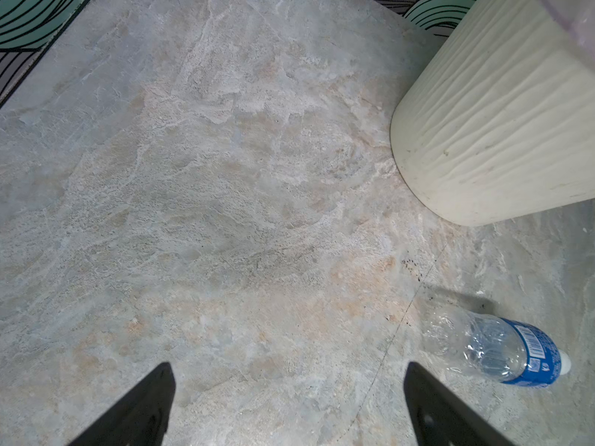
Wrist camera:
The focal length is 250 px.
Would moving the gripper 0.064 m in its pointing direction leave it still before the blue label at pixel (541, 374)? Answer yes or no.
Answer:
Yes.
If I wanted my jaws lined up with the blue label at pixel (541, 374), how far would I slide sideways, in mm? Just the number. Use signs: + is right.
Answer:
253
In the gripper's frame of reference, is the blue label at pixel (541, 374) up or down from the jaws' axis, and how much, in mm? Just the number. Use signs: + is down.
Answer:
143
